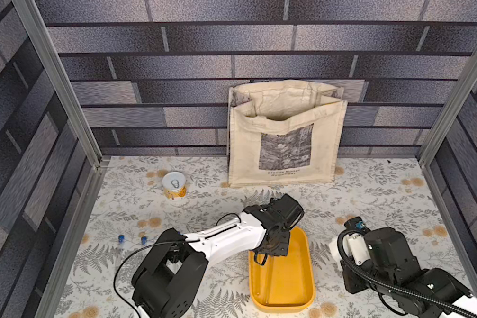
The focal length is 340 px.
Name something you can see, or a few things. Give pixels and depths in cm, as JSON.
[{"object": "beige canvas tote bag", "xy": [284, 131], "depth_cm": 95.0}]
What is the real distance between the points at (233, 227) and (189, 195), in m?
0.53
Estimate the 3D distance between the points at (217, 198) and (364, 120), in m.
0.56
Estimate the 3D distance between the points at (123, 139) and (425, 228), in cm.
103.9
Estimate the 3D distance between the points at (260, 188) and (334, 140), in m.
0.28
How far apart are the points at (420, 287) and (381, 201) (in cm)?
61.1
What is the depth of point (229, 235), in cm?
61.3
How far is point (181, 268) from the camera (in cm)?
52.9
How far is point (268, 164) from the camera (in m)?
1.07
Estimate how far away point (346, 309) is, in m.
0.89
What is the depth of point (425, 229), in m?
1.05
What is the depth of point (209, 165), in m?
1.22
